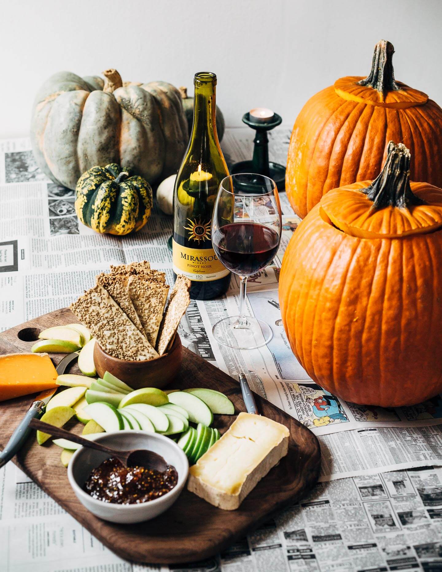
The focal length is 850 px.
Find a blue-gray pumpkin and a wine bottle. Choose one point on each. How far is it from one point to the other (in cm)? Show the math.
Blue-gray pumpkin: pixel (107, 126), depth ≈ 128.5 cm
Wine bottle: pixel (199, 197), depth ≈ 107.5 cm
Offset across the image ≈ 19.3 cm
Depth offset = 128.5 - 107.5 = 21.0 cm
Distance = √(offset across the image² + depth offset²) = √(19.3² + 21.0²) = 28.5 cm
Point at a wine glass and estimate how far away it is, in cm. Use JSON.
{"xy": [246, 247], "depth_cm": 96.8}
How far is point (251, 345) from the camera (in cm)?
103.0
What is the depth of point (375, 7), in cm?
170.7
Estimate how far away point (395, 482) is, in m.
0.852
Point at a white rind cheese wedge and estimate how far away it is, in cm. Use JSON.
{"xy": [239, 461], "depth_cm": 81.4}
